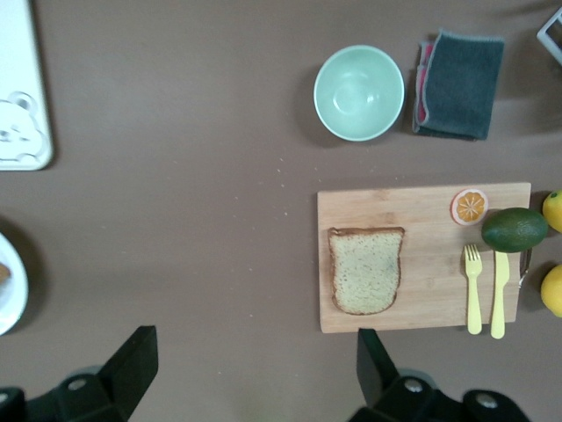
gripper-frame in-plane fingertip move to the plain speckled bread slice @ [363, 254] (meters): right by 0.139; down by 0.047
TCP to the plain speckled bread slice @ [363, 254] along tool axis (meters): 0.357
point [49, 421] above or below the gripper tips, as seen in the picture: below
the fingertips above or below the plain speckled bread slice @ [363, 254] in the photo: below
